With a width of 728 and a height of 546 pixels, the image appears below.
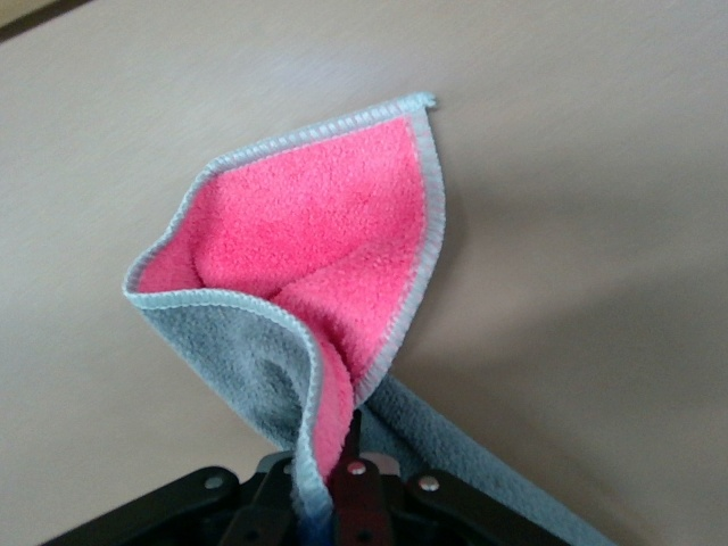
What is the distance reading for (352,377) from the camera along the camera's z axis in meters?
0.142

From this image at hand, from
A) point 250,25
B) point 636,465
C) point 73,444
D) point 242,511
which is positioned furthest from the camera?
point 73,444

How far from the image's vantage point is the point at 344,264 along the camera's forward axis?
14.6 centimetres

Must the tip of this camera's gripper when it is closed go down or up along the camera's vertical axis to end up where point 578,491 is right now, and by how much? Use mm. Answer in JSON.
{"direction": "down", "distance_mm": 26}

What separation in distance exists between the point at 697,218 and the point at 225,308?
158 mm

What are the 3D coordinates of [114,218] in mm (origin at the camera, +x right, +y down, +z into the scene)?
(-94, -21, 163)

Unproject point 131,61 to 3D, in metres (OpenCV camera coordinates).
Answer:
(-0.081, -0.073, 0.149)

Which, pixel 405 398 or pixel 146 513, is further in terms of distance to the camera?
pixel 405 398

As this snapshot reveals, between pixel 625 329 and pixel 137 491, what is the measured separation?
211 mm

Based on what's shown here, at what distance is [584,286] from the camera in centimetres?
15.3

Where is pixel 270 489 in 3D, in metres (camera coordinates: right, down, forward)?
(-0.024, 0.053, 0.108)

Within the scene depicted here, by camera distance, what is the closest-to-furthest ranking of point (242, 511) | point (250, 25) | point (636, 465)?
1. point (242, 511)
2. point (250, 25)
3. point (636, 465)

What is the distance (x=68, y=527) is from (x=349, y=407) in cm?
16.7

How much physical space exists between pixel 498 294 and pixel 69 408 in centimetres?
18.3

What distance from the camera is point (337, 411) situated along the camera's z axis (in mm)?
126

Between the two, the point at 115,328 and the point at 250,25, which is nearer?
the point at 250,25

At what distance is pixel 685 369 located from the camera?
0.513 feet

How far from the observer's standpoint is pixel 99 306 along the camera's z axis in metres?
0.173

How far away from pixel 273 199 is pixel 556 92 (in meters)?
0.098

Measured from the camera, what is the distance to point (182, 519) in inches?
3.82

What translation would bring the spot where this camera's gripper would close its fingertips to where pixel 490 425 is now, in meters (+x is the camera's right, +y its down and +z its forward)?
(0.059, -0.002, 0.005)

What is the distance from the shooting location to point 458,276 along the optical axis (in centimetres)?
15.6

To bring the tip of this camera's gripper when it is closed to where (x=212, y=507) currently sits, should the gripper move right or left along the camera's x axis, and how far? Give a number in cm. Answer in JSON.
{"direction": "left", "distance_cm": 2.6}

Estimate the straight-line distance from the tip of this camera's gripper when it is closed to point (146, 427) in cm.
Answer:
8.5

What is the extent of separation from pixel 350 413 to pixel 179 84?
0.405 feet

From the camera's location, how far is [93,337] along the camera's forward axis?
176 millimetres
